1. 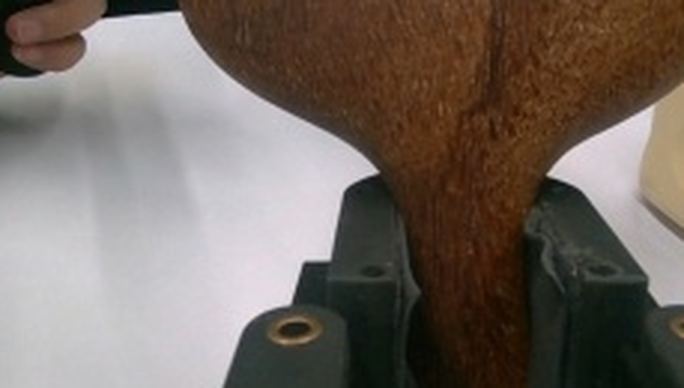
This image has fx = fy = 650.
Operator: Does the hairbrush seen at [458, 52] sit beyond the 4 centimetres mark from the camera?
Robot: yes
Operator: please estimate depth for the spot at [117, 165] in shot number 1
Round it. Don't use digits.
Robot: thirty-three centimetres
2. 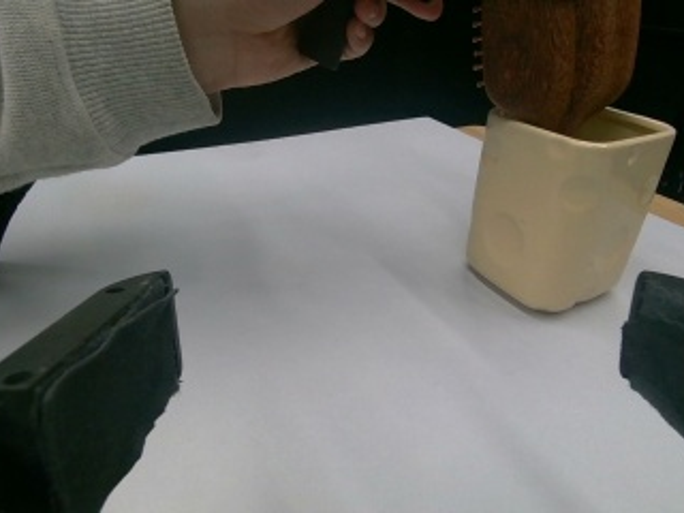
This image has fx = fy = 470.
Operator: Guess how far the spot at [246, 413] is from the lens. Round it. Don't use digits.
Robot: twenty-two centimetres
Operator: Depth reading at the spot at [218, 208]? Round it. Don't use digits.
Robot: forty centimetres
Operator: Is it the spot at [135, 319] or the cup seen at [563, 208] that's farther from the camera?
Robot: the cup seen at [563, 208]
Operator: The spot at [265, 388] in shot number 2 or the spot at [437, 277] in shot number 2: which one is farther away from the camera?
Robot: the spot at [437, 277] in shot number 2
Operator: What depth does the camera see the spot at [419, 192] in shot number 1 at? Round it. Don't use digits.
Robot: eight centimetres
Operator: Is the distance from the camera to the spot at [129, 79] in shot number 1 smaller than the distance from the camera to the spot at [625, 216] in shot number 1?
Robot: no
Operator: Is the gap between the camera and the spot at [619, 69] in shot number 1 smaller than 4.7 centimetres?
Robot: no
